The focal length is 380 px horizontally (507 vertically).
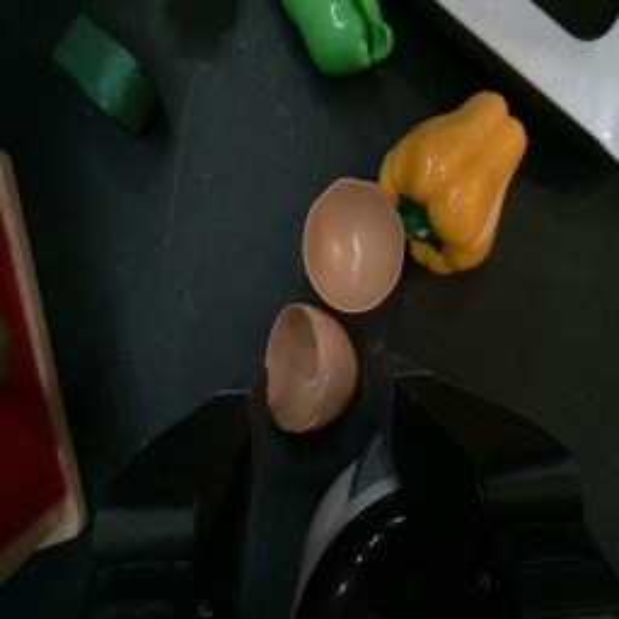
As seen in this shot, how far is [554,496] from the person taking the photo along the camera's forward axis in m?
0.071

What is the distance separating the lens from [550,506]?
0.234 feet

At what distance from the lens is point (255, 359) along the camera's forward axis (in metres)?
0.183

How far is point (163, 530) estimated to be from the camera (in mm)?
68

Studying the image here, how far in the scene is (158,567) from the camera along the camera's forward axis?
0.069 m

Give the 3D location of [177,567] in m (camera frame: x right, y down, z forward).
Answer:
(-0.024, 0.035, 0.069)

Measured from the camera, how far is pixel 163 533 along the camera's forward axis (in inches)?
2.69

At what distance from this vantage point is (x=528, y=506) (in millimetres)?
71

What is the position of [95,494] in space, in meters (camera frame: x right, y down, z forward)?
(-0.107, 0.068, 0.186)

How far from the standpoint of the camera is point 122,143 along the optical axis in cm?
17.7
